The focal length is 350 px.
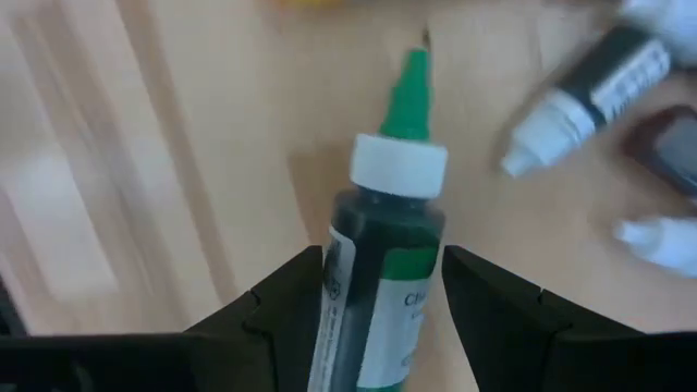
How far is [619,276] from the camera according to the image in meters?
0.123

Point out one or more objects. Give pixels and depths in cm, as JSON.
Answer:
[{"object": "green food coloring bottle", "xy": [381, 261], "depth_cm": 9.6}]

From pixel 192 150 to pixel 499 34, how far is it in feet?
0.370

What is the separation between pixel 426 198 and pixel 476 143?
0.110ft

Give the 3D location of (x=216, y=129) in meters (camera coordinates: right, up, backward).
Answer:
(-0.048, 0.025, -0.128)

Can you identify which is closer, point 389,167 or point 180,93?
point 389,167

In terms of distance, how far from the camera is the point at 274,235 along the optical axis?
0.443 feet

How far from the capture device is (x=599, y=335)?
54 millimetres

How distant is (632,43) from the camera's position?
93 millimetres

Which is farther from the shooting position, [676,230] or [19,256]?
[19,256]

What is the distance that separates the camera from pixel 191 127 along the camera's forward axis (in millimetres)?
129

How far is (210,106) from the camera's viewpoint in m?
0.126

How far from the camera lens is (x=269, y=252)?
0.137m

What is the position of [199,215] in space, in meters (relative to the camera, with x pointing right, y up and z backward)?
(-0.058, -0.007, -0.137)

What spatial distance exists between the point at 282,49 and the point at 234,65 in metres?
0.018

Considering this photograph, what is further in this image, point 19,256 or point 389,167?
point 19,256

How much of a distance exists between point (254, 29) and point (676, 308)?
17.6 cm

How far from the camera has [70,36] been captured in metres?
0.127
